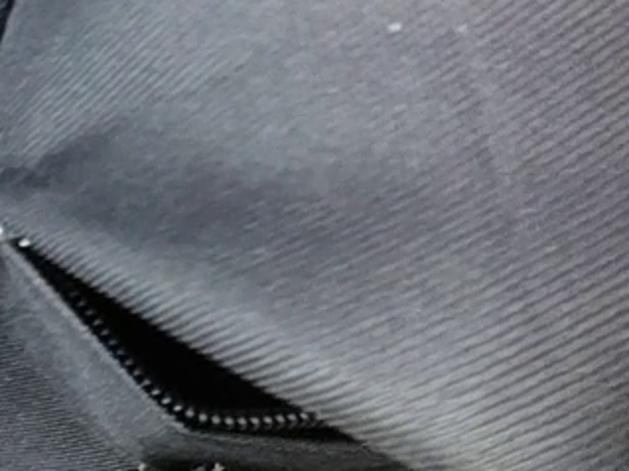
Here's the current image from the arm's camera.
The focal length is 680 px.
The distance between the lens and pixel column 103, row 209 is 8.9 cm.
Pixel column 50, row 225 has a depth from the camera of 9.0 cm.
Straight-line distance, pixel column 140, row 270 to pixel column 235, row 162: 1.9 cm.
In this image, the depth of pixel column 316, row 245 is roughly 8.2 cm.
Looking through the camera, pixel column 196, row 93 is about 8.6 cm away.
